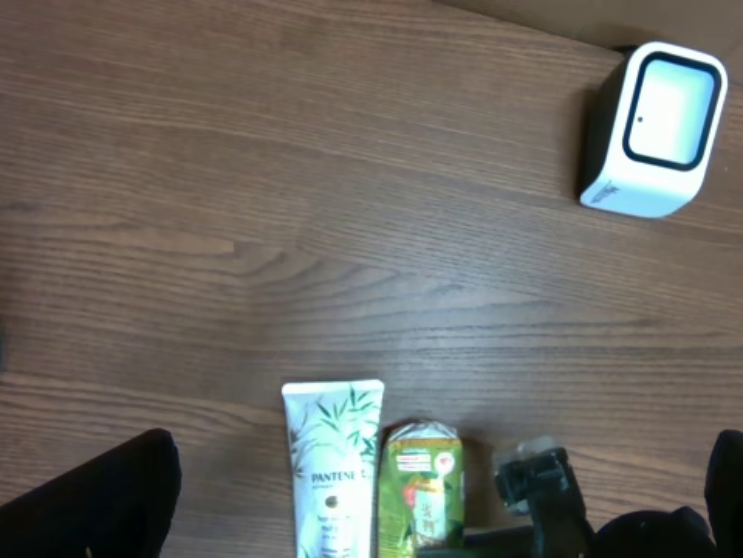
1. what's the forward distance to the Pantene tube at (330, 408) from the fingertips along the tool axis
23.1 cm
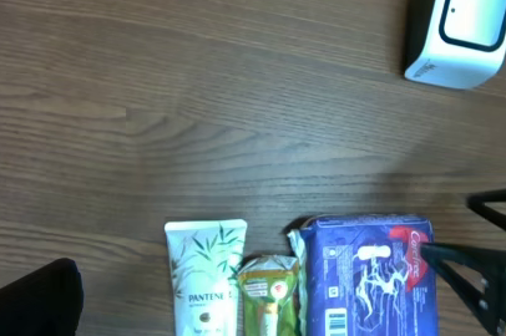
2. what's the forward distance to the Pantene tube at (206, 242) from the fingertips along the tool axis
22.7 cm
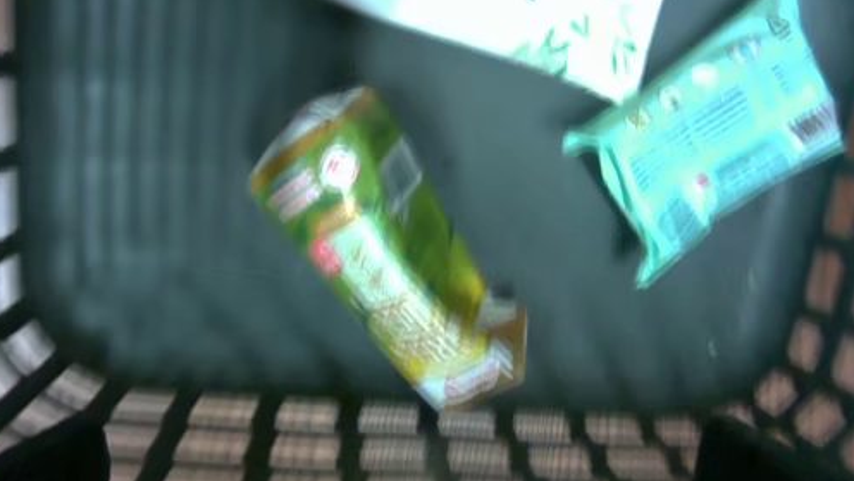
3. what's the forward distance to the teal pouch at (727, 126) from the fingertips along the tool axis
16.7 cm
